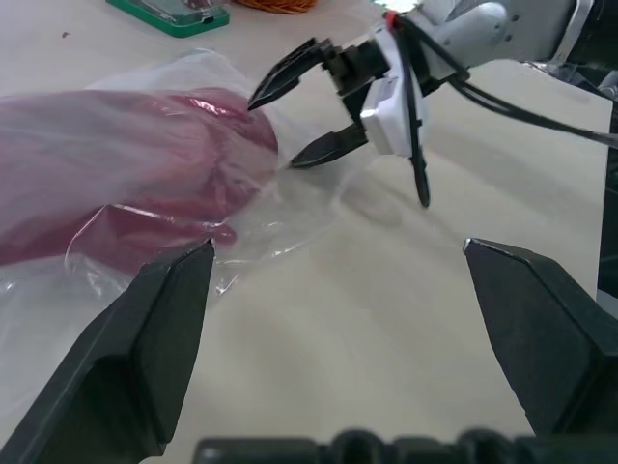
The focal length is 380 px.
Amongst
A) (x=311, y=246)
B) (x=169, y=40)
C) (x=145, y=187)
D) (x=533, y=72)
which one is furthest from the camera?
(x=533, y=72)

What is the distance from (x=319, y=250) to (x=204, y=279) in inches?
7.16

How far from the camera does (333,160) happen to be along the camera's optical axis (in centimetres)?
33.2

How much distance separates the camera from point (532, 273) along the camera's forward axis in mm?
74

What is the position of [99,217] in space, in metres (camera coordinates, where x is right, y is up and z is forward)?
(-0.101, 0.007, 0.183)

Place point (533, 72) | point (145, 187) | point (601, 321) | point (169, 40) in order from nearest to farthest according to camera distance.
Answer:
point (601, 321), point (145, 187), point (169, 40), point (533, 72)

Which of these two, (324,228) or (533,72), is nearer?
(324,228)

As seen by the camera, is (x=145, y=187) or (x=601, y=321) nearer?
(x=601, y=321)

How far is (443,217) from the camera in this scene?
1.058 ft

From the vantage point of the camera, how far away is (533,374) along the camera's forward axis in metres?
0.072

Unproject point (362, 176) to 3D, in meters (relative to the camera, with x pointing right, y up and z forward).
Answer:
(0.047, 0.049, 0.332)

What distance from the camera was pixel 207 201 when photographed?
0.754 feet

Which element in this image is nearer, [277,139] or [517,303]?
[517,303]

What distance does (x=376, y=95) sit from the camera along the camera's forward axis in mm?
239

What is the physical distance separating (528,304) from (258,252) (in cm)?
20.0

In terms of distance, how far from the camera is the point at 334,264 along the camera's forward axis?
0.268m

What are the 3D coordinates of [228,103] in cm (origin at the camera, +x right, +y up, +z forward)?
(-5.8, 9.4, 27.7)

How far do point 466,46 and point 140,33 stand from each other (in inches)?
13.28

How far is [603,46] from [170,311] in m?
0.317

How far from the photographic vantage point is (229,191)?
243 mm

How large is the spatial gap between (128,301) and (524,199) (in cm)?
38.3

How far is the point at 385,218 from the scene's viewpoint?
30.7 cm

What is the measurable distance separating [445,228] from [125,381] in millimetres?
292
